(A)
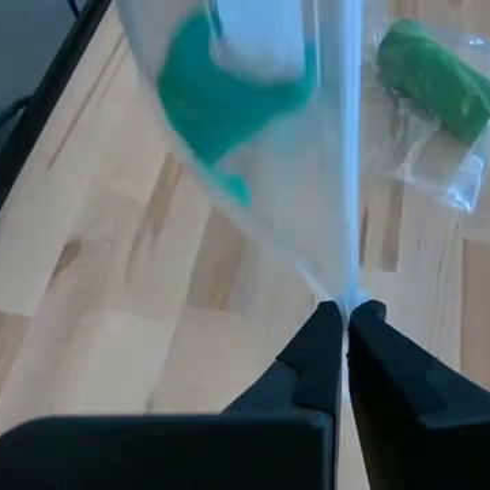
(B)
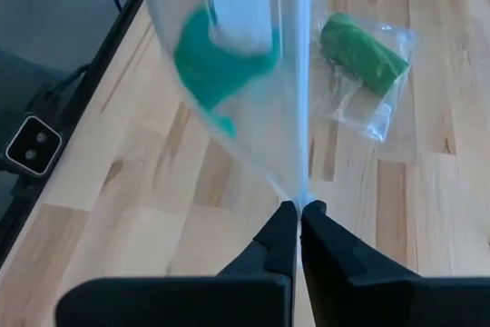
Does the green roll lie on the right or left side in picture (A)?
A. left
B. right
B
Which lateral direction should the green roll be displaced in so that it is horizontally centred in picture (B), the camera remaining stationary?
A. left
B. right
A
